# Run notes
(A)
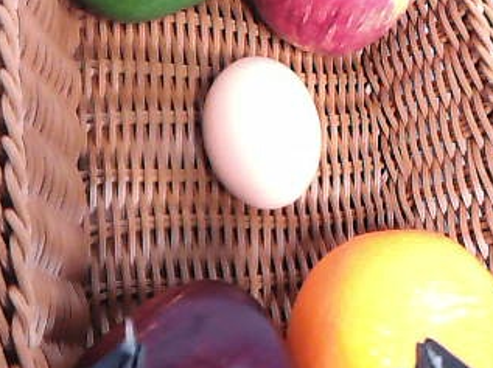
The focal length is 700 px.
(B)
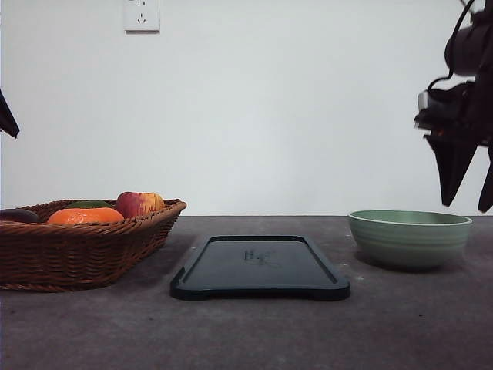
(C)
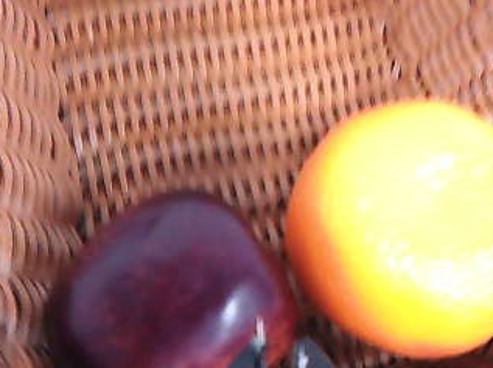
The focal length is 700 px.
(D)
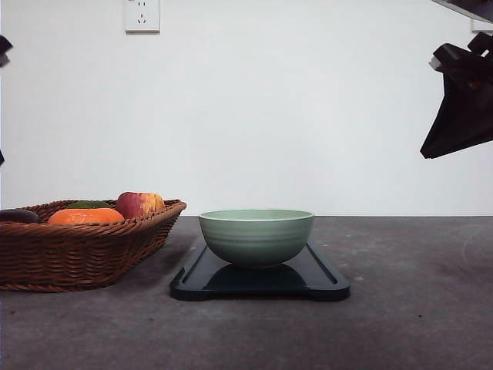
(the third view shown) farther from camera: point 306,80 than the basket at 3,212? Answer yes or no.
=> Yes
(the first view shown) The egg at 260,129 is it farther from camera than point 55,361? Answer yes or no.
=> Yes
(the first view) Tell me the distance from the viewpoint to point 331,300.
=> Looks like 0.226 m.
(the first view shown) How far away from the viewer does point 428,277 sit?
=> Depth: 0.224 m.
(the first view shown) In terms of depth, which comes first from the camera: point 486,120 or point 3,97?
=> Point 3,97.
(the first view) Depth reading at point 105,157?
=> It's roughly 0.267 m from the lens.
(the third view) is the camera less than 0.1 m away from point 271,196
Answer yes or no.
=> No
